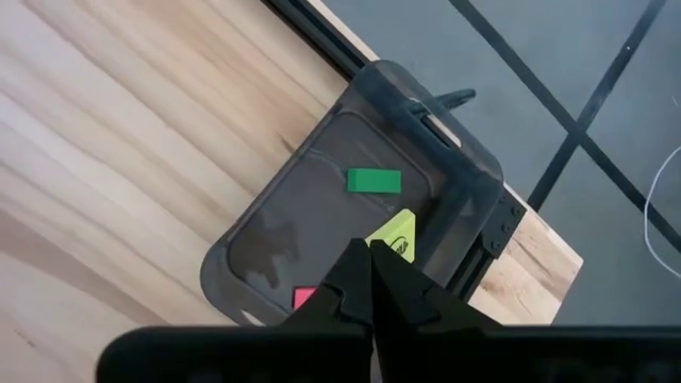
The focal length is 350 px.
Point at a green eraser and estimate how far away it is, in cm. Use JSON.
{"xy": [374, 182], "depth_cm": 30.7}
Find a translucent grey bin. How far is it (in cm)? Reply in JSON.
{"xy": [447, 182], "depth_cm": 31.5}
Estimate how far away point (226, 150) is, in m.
0.283
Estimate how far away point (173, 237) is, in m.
0.267
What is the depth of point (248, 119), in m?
0.290
